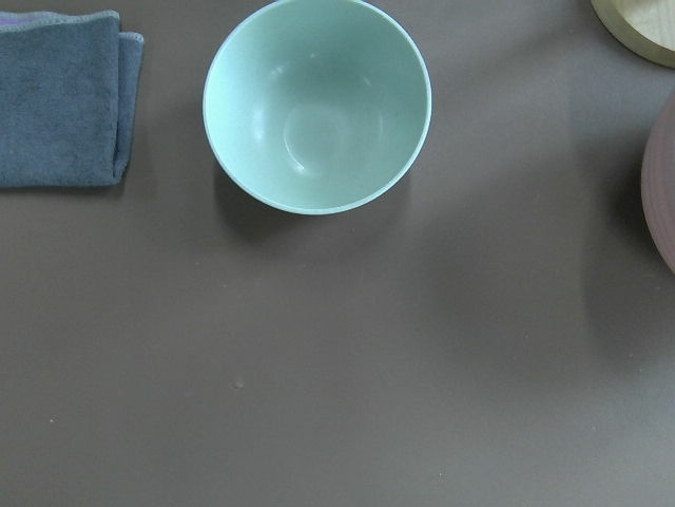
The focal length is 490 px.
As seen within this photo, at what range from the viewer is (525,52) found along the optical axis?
34.3cm

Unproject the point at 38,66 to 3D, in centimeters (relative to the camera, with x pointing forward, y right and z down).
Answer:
(34.8, -21.5, -13.3)

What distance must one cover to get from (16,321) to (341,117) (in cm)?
26.6

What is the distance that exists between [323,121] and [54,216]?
0.661ft

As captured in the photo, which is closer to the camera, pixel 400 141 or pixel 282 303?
pixel 400 141

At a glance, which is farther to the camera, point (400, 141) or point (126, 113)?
point (126, 113)

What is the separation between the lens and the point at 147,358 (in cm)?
33.2

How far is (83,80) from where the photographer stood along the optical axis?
1.132 ft

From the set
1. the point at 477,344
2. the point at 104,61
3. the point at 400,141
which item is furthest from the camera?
the point at 104,61

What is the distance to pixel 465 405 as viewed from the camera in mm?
320

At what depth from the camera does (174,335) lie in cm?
33.3

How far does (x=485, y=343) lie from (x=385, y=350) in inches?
2.62

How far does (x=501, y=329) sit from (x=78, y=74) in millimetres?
343

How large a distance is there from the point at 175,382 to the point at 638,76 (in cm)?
38.2

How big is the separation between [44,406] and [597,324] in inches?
14.79

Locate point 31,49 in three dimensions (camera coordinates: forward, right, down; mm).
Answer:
(350, -222, -146)

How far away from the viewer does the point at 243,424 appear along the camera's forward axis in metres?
0.325

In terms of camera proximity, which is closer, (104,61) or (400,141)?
(400,141)

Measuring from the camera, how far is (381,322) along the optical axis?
1.076 feet

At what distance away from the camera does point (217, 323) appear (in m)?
0.332

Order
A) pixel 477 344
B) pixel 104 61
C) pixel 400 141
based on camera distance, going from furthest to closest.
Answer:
pixel 104 61 → pixel 477 344 → pixel 400 141

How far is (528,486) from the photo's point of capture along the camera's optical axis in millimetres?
313

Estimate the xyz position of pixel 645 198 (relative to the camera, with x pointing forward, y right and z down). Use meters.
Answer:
(0.276, 0.174, -0.031)
